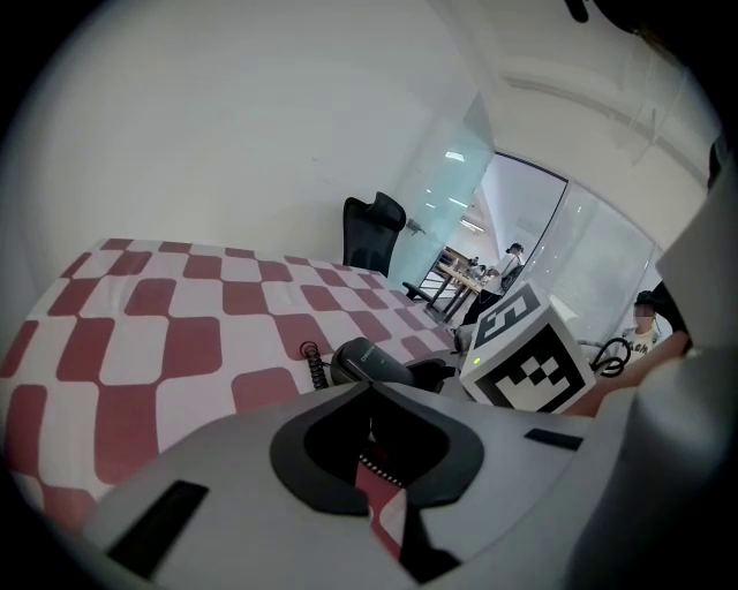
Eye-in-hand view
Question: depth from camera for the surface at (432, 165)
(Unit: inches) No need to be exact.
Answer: Looks like 44 inches.

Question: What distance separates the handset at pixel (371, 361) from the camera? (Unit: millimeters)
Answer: 166 millimeters, roughly.

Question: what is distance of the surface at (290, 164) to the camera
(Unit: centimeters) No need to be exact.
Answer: It's roughly 67 centimeters from the lens.

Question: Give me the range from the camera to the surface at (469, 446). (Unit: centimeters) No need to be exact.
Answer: 4 centimeters or so.

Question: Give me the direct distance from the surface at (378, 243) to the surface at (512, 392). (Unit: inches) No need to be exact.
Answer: Around 46 inches.

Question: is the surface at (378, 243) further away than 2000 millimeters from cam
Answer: no

